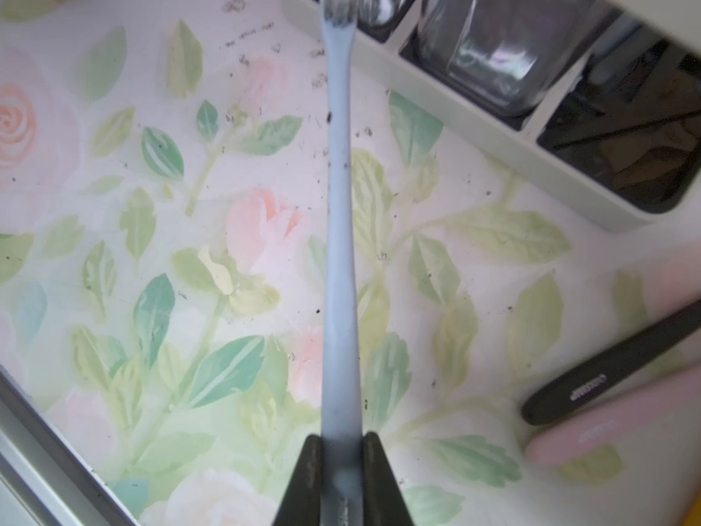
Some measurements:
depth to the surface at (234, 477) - 6.1 inches
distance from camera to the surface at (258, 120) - 6.8 inches
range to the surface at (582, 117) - 5.8 inches
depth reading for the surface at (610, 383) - 5.7 inches
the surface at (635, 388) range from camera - 5.9 inches
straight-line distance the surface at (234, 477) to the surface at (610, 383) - 7.6 inches
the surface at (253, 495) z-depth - 6.0 inches
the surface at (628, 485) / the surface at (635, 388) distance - 1.7 inches
